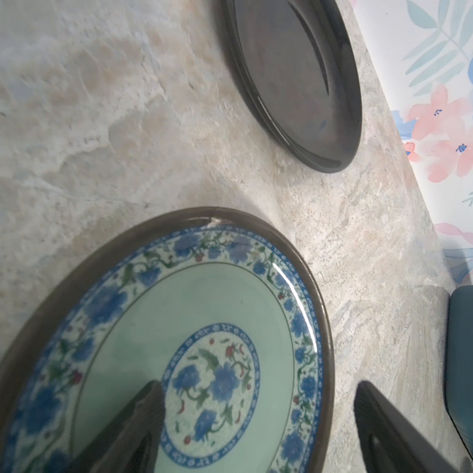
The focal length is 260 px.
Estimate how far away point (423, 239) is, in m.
0.401
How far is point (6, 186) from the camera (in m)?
0.079
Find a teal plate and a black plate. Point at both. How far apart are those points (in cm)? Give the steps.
Teal plate: at (196, 309), depth ~ 11.3 cm
Black plate: at (287, 38), depth ~ 19.0 cm
Difference in the image plane ~ 17.1 cm
Depth difference = 19.0 - 11.3 = 7.7 cm
Straight-line distance = sqrt(difference in the image plane**2 + depth difference**2) = sqrt(17.1**2 + 7.7**2) = 18.8 cm
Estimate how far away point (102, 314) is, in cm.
8.9
